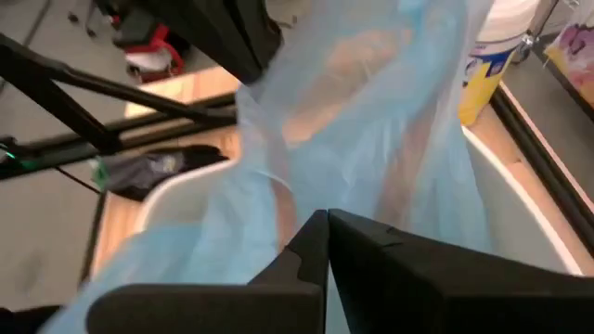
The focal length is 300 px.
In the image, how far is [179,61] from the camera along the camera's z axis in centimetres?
187.0

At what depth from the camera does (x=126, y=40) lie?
1.732m

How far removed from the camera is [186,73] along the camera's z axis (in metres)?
1.926

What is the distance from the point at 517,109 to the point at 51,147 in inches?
35.83

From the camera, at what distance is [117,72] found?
2.117 m

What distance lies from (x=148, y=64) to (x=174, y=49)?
0.622 ft

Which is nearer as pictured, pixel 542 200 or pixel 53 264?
pixel 542 200

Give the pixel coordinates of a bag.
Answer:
[371,93]

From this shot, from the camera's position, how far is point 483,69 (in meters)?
0.392

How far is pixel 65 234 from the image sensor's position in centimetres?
155.6

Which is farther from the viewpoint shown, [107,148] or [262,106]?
[107,148]

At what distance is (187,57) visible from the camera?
6.625 feet

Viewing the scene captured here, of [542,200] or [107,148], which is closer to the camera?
[542,200]

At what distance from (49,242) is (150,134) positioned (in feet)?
4.714

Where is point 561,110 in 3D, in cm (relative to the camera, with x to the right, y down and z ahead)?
(119.1, -26.4, 134.3)

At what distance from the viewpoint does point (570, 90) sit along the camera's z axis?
1.298 metres

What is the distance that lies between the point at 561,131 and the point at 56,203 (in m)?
2.561

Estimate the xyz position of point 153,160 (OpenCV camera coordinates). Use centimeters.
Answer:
(-26.4, -1.5, 54.7)
